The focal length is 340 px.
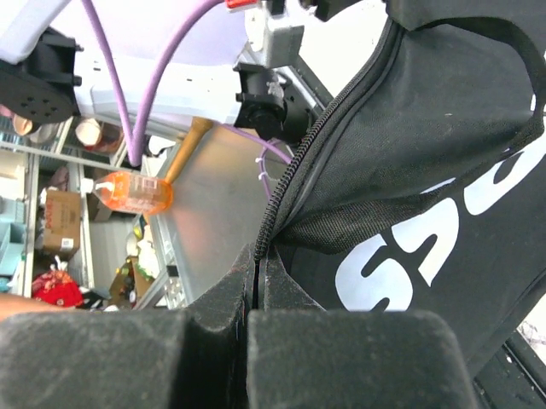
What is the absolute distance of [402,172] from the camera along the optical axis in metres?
0.165

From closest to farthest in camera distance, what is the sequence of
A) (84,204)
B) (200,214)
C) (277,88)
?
(277,88), (200,214), (84,204)

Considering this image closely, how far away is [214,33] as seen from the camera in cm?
68.0

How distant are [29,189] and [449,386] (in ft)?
8.351

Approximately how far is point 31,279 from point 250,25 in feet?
6.629

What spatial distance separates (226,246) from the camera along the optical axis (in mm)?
668

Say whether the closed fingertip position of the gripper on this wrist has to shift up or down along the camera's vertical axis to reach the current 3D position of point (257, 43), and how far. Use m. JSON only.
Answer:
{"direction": "up", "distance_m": 0.125}

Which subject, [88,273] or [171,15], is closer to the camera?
[171,15]

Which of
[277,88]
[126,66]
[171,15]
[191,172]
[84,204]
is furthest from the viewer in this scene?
[84,204]

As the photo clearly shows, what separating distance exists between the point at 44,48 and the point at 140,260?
71.37 inches

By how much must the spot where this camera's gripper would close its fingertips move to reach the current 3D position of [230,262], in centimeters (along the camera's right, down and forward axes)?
(-8.0, 8.9, 50.2)

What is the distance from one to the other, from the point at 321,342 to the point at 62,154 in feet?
8.771

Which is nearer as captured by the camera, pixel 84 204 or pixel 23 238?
pixel 23 238

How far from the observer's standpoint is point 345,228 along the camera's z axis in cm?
15.2

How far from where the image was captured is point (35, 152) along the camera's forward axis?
2.165 metres

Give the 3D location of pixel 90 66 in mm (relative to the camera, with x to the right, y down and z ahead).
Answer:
(-210, -159, 376)

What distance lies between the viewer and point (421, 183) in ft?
0.565

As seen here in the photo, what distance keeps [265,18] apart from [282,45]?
22mm

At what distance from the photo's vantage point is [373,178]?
16.0cm

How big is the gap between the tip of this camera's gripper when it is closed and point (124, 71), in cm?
34.1

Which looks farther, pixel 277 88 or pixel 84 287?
pixel 84 287

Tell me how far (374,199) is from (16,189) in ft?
8.174

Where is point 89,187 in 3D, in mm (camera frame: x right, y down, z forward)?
(-433, -43, 773)

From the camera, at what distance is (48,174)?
2.506 m

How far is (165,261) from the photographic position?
829mm

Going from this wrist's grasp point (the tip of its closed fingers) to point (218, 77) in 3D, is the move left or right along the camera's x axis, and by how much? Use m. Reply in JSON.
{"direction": "left", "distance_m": 0.067}

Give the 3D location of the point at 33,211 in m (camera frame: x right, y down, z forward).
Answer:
(-1.424, 0.032, 1.952)
